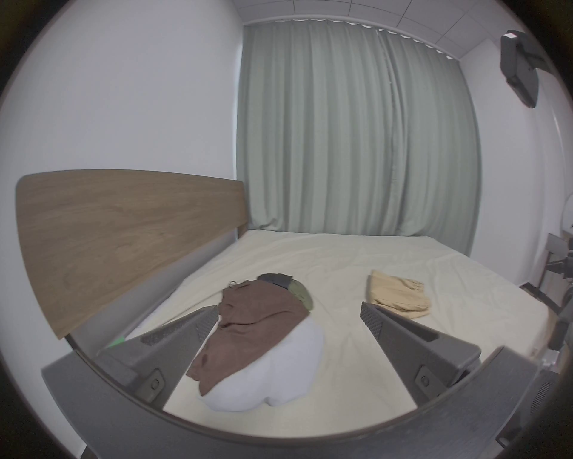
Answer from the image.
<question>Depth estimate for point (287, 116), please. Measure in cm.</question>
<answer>122.7cm from the camera.</answer>
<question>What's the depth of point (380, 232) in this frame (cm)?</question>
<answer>Roughly 142.9cm from the viewpoint.</answer>
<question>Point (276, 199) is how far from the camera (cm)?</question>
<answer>It's roughly 143.0cm from the lens.</answer>
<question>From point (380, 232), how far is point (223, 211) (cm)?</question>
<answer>~145.8cm</answer>
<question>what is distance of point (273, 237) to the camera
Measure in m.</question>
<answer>The camera is 1.289m from point (273, 237).</answer>
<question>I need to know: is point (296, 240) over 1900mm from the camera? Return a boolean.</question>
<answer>False</answer>
